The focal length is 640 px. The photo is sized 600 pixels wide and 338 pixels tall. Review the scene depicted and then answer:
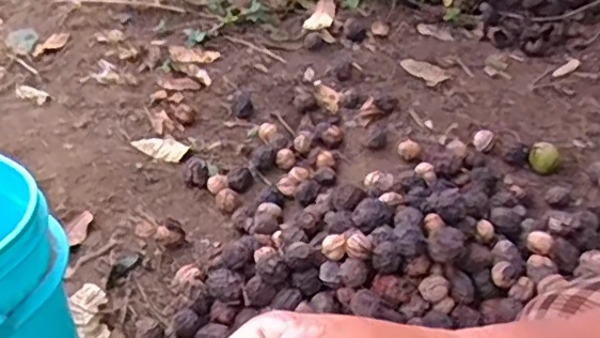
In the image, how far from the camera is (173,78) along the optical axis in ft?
4.35

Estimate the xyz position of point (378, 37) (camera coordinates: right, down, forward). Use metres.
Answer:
(0.181, -0.301, 1.469)

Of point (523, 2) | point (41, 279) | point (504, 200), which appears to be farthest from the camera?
point (523, 2)

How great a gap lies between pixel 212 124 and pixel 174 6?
0.46 metres

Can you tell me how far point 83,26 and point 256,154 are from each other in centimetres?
61.9

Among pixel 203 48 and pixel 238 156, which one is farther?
pixel 203 48

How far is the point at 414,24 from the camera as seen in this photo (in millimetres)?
1543

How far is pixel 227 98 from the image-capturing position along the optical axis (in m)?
1.28

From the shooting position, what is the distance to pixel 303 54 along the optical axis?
1.43m

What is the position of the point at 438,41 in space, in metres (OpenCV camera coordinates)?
(0.323, -0.298, 1.489)

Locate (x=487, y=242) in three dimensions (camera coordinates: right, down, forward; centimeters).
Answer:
(26.0, 10.1, 88.5)

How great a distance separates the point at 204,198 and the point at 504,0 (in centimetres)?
104.1

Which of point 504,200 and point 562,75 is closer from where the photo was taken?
point 504,200

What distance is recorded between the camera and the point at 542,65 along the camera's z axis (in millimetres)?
1476

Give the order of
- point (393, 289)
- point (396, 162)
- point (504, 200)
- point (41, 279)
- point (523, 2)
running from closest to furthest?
1. point (41, 279)
2. point (393, 289)
3. point (504, 200)
4. point (396, 162)
5. point (523, 2)

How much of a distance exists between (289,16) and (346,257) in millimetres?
860

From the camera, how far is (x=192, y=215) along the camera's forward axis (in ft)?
3.41

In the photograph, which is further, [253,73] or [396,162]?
[253,73]

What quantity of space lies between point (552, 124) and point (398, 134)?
0.33 m

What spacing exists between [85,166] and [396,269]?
0.59 m

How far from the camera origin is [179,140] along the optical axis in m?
1.18

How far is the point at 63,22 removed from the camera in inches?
58.43

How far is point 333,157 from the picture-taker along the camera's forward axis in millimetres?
1111
